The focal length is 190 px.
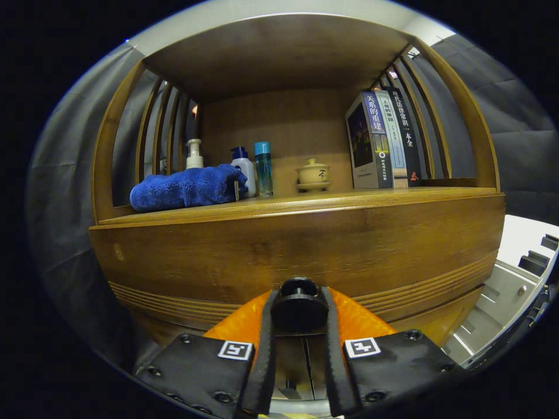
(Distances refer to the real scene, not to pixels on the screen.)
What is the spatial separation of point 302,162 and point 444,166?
369 mm

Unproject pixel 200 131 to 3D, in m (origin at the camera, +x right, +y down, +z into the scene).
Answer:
(-0.265, -0.288, 0.519)

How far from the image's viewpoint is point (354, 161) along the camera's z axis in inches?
17.33

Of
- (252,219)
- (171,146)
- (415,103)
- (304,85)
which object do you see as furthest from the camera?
(304,85)

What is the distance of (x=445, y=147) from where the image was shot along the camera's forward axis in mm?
206

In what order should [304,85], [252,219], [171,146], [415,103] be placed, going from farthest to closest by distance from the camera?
[304,85] > [171,146] > [415,103] > [252,219]

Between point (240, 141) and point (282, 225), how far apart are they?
18.33 inches

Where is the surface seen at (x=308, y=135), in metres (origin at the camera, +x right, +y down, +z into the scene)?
(0.078, -0.245, 0.495)

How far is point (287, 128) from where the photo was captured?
1.639 ft

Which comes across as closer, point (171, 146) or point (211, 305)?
point (211, 305)

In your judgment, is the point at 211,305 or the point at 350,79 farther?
the point at 350,79

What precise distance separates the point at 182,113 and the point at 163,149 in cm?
15.1

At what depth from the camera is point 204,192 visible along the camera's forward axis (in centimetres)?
24.7

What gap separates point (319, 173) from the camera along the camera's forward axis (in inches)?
17.08

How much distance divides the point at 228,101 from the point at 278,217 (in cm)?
57.6

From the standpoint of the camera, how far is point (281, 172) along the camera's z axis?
0.520m

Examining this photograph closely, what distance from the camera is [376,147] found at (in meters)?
0.304

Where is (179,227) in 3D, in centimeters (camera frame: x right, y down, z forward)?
(-9.4, 1.9, 15.7)

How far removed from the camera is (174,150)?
1.322ft

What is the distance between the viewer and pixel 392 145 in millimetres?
296

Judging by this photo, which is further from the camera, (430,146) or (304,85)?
(304,85)

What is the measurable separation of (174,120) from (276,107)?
30.4cm

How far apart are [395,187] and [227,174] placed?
301 millimetres
